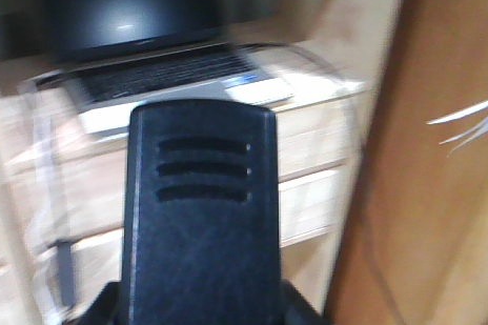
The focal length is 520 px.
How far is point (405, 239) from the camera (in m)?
1.02
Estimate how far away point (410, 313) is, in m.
1.08
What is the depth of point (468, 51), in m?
0.79
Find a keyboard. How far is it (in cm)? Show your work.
Location: (166, 72)
Opposite edges: (84, 86), (242, 58)
Apparent size = sqrt((242 - 84)^2 + (86 - 58)^2) = 160 px
Actual size ≈ 25.3 cm
Depth = focal length * actual size / apparent size = 520 * 25.3 / 160 = 82.2 cm
